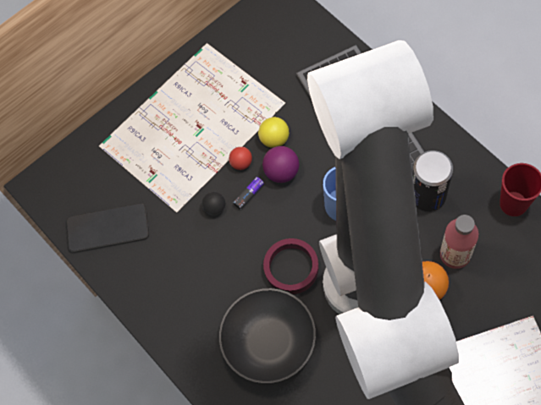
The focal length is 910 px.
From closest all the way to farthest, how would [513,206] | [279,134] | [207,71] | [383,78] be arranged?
[383,78], [513,206], [279,134], [207,71]

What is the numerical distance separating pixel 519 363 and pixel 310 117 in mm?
590

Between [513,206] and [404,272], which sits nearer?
[404,272]

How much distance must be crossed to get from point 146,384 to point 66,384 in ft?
0.664

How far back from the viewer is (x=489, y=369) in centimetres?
148.6

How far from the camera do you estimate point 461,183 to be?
1.638 m

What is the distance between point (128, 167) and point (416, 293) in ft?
2.946

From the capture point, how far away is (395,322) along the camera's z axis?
3.023ft

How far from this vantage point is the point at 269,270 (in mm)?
1579

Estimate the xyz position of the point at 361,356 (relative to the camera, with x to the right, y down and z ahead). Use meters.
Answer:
(0.091, 0.155, 0.912)

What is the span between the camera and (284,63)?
176.7 cm

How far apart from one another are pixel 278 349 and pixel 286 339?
2.3 cm

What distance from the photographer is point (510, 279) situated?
1.561m

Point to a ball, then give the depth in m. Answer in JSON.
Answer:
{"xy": [280, 164], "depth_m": 1.613}

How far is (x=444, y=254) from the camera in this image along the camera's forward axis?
1549 mm

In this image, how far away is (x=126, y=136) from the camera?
1.733 metres

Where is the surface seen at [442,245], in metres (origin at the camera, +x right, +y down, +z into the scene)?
(0.295, 0.074, 1.549)

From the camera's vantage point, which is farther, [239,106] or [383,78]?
[239,106]
